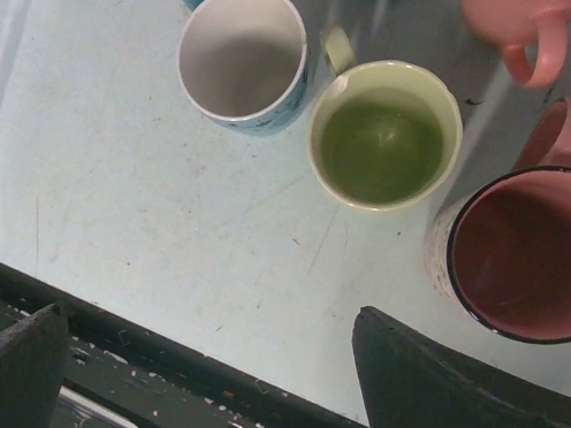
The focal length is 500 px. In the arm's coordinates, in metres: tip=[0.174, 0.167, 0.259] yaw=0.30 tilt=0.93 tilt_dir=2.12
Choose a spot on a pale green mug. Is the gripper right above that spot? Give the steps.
Pale green mug: at (385, 127)
Spot straight below the gripper: (313, 280)
Gap right in the picture ≈ 0.053 m
Gap up in the picture ≈ 0.114 m
Picture right, in the arm's axes = (cos(yaw), sin(yaw)) = (cos(0.30), sin(0.30)) = (0.955, 0.296)
Picture up, in the arm's axes = (-sin(yaw), cos(yaw)) = (-0.296, 0.955)
Move = gap right × picture right + gap up × picture up = 0.053 × (0.955, 0.296) + 0.114 × (-0.296, 0.955) = (0.017, 0.125) m
Goal = tip + move = (0.174, 0.167) + (0.017, 0.125) = (0.191, 0.292) m
Distance to move = √(0.017² + 0.125²) = 0.126 m
Lined up (within 0.02 m)? 0.126 ≥ 0.02, so no
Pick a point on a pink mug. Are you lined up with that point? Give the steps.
Pink mug: at (538, 246)
Spot straight below the gripper: (313, 280)
Gap right in the picture ≈ 0.153 m
Gap up in the picture ≈ 0.025 m
Picture right, in the arm's axes = (cos(yaw), sin(yaw)) = (cos(0.30), sin(0.30)) = (0.955, 0.296)
Picture up, in the arm's axes = (-sin(yaw), cos(yaw)) = (-0.296, 0.955)
Move = gap right × picture right + gap up × picture up = 0.153 × (0.955, 0.296) + 0.025 × (-0.296, 0.955) = (0.139, 0.069) m
Goal = tip + move = (0.174, 0.167) + (0.139, 0.069) = (0.313, 0.236) m
Distance to move = √(0.139² + 0.069²) = 0.155 m
Lined up (within 0.02 m)? 0.155 ≥ 0.02, so no
